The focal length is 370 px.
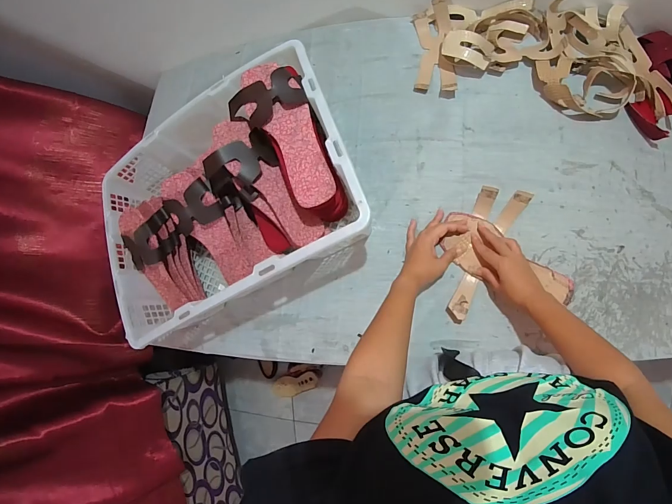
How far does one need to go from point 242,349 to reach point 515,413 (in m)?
0.535

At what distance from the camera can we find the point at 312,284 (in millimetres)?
631

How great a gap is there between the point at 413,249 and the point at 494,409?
30.8cm

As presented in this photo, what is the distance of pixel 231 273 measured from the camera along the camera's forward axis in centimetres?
62.4

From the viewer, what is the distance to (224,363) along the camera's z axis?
5.046 feet

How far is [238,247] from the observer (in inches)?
23.84

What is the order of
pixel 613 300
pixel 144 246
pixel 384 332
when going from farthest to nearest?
pixel 144 246
pixel 613 300
pixel 384 332

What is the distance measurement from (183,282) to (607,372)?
0.679m

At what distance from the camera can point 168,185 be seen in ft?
1.802

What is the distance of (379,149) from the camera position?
622 mm

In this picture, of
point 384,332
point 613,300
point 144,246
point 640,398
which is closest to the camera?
point 640,398

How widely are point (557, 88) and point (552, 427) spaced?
546mm

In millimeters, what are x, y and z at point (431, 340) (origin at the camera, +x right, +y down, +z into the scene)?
(147, 140, 550)

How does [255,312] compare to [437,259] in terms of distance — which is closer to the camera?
[437,259]

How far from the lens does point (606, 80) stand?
19.80 inches

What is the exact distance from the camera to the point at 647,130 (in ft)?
1.487

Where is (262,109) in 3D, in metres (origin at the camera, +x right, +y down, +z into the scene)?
(-0.115, -0.201, 0.494)

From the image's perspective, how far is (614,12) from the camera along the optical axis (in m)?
0.417

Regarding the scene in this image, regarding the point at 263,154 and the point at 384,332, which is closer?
the point at 384,332

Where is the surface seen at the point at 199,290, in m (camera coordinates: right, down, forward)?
(-0.267, 0.068, 0.670)

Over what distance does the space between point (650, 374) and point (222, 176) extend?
162.3 cm

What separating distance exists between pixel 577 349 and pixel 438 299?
24.4 cm

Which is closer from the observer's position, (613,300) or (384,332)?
(384,332)
